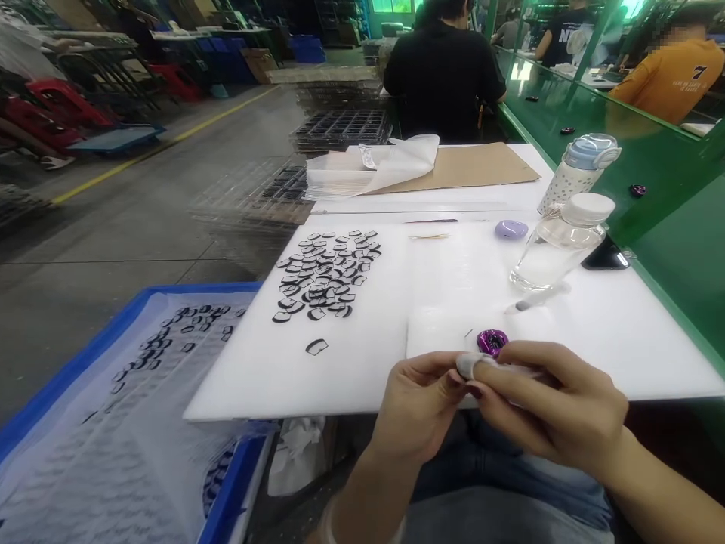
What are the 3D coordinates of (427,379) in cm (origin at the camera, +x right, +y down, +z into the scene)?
(5.1, 11.5, 18.7)

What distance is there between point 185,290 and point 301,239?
0.41 metres

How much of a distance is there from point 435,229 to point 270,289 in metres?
0.29

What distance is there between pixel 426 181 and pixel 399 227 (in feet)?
0.79

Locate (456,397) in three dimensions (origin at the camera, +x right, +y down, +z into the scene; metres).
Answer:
(0.066, 0.122, 0.162)

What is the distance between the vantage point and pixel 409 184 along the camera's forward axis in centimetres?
58.0

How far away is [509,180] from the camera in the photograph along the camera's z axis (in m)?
0.52

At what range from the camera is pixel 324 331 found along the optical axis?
33.9cm

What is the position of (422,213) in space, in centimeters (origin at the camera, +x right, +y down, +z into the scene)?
(12.4, -16.3, 49.0)

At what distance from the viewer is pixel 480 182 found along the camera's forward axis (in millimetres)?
537

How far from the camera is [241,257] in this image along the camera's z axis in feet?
3.85

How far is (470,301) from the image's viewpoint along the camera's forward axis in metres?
0.30

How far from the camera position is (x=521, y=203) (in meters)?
0.46

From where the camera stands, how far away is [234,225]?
1048 mm

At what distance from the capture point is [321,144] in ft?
3.90
